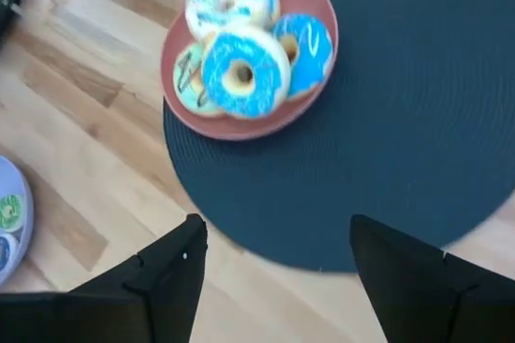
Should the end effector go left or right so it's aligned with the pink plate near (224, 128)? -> Left
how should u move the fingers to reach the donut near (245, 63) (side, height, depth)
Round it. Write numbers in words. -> Left by one inch, then up by two inches, then forward by seven inches
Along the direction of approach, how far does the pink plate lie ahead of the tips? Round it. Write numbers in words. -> Eight inches
